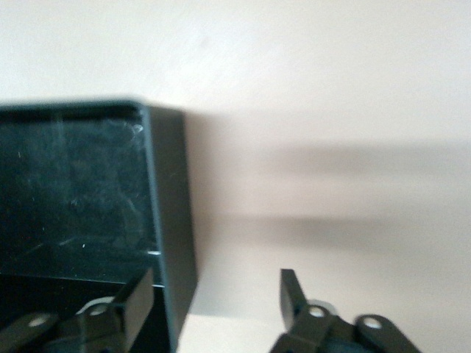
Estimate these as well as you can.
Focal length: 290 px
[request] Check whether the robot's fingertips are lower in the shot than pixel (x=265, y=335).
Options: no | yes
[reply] no
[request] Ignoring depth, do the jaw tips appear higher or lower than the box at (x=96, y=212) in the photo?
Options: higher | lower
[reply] lower
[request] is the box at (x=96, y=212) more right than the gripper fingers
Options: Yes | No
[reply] No
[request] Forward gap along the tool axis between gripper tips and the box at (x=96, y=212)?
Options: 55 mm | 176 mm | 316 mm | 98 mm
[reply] 176 mm
